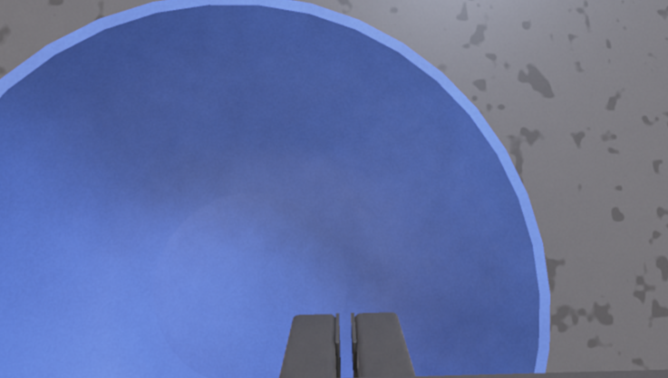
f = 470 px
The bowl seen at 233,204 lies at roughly 15.9 centimeters from the camera.
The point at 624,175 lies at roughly 18.9 centimeters from the camera.
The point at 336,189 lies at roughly 16.3 centimeters from the camera.
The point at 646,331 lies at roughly 18.0 centimeters from the camera.
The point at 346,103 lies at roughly 14.8 centimeters from the camera.
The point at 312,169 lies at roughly 16.2 centimeters from the camera.
